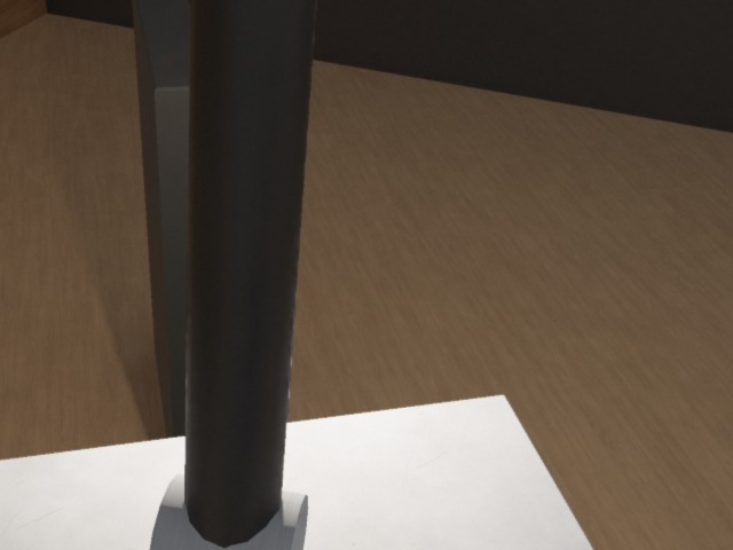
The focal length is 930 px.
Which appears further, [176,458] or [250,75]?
[176,458]

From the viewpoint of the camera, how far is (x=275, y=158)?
1.493 ft

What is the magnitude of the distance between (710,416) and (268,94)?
2000mm

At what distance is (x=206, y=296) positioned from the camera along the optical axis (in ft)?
1.600

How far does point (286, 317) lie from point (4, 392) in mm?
1766

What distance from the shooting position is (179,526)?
561 millimetres

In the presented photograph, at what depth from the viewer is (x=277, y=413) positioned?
0.530 metres

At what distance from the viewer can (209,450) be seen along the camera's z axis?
20.80 inches

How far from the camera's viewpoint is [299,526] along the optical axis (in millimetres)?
583

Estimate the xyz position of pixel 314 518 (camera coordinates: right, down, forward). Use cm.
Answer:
(-4.3, 20.1, 76.7)

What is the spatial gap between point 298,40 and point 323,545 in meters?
0.450

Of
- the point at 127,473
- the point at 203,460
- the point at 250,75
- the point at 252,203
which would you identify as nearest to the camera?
the point at 250,75

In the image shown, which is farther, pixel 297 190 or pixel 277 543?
pixel 277 543

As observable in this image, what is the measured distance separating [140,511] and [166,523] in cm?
21.2

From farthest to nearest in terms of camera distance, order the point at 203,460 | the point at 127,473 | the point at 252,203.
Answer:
the point at 127,473 > the point at 203,460 > the point at 252,203

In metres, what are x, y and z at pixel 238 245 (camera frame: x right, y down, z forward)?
(-0.065, -0.015, 0.470)

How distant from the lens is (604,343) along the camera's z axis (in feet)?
7.882

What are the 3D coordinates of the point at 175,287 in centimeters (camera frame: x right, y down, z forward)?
(-30.9, 1.9, 150.4)

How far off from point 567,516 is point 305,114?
0.480m

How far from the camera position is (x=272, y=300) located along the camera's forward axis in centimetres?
49.1

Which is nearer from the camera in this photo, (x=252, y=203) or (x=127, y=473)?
(x=252, y=203)

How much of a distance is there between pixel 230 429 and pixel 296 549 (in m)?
0.112

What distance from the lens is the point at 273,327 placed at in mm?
499
